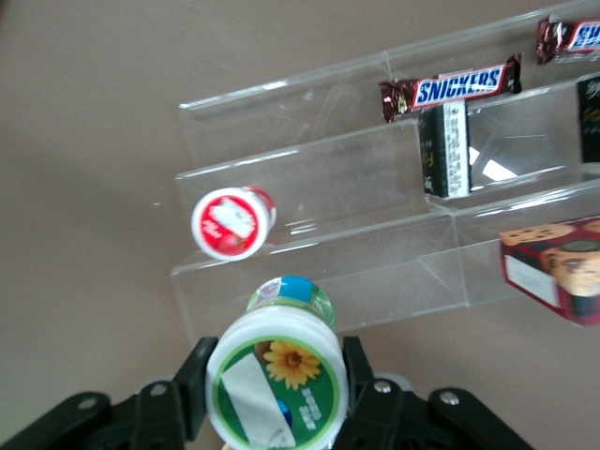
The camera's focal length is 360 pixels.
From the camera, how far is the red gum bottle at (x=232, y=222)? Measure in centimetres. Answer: In this image, the depth of the red gum bottle at (x=232, y=222) is roughly 26.4cm.
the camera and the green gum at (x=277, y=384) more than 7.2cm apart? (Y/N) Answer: Y.
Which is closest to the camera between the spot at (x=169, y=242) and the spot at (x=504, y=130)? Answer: In the comparison between the spot at (x=169, y=242) and the spot at (x=504, y=130), the closer to the camera is the spot at (x=504, y=130).
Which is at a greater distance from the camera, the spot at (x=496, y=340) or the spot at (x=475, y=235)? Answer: Measured from the camera, the farther of the spot at (x=496, y=340) and the spot at (x=475, y=235) is the spot at (x=496, y=340).
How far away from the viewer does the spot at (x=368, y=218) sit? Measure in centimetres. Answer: The spot at (x=368, y=218) is at a depth of 40.5cm.
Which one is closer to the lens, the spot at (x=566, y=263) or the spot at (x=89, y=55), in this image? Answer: In the depth comparison of the spot at (x=566, y=263) and the spot at (x=89, y=55), the closer one is the spot at (x=566, y=263).
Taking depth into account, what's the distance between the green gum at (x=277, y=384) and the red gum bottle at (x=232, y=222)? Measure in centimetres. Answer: In the real scene, the green gum at (x=277, y=384) and the red gum bottle at (x=232, y=222) are separated by 15.4cm, point to point.
